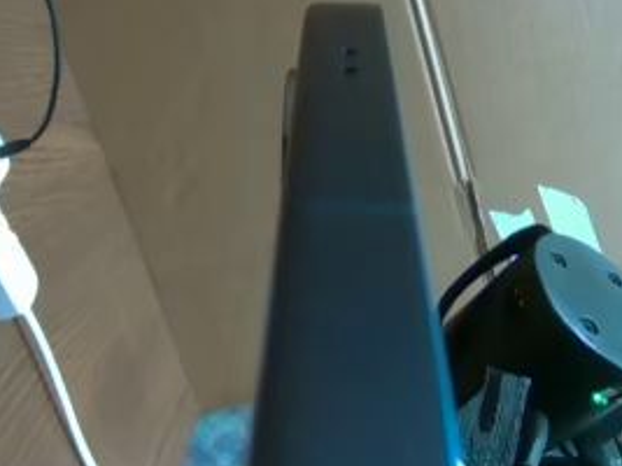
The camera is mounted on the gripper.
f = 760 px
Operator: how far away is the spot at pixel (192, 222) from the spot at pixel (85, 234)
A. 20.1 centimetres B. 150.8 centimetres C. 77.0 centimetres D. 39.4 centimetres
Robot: A
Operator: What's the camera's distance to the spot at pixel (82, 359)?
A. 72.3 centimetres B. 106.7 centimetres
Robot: A
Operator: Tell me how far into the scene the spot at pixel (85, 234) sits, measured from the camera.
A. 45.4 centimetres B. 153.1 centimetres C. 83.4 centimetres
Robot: C
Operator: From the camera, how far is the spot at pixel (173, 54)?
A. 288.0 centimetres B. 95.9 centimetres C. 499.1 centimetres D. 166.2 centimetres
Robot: B
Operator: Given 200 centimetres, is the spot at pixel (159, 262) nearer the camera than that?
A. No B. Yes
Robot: B
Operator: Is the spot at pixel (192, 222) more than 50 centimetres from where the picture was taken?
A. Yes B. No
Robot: A
